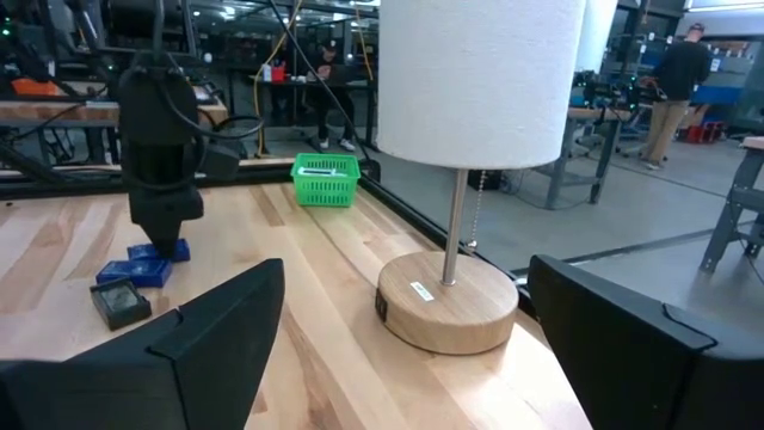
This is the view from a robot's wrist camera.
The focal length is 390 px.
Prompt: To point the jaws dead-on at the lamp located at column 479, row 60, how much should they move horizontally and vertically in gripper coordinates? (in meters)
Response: 0.055 meters right and 0.061 meters up

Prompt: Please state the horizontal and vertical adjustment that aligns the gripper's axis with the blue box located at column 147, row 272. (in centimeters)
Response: 25.0 centimeters left and 14.1 centimeters down

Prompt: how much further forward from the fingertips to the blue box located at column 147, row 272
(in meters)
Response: 0.256 meters

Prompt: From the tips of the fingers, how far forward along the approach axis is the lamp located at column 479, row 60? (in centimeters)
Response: 17.5 centimeters

